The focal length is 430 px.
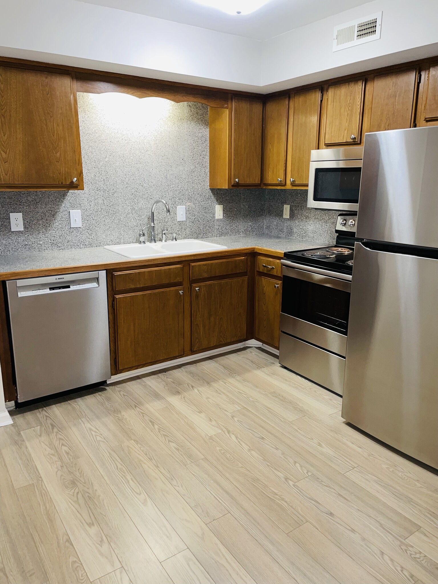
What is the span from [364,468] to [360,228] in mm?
1230

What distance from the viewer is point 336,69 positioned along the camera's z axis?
9.18 ft

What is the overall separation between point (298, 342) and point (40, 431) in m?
1.77

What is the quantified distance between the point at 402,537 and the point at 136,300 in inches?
78.3

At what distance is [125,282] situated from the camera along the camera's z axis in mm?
2834

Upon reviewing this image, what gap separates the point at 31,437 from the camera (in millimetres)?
2375

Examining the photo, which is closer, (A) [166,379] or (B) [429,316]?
(B) [429,316]

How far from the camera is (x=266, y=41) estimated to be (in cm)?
329

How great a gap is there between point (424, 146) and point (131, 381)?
2311 mm

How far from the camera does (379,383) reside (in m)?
2.29

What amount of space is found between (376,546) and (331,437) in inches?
29.2

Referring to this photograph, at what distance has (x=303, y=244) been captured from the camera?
351cm

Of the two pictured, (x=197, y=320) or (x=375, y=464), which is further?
(x=197, y=320)

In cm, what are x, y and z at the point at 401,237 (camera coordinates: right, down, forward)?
(89, -26, 209)

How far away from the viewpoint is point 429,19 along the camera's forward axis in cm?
226

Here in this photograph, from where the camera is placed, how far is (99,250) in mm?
3154

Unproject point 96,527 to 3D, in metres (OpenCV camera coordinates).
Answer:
(-0.50, 0.97, 1.77)

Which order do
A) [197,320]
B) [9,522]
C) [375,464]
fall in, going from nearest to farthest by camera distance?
[9,522] → [375,464] → [197,320]

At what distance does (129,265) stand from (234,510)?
162cm

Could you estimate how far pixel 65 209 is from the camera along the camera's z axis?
3.09 metres

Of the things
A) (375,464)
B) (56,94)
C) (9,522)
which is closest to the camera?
(9,522)

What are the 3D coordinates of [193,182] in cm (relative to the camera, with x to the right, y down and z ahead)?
(-22, -94, 367)

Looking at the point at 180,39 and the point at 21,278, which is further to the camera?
the point at 180,39
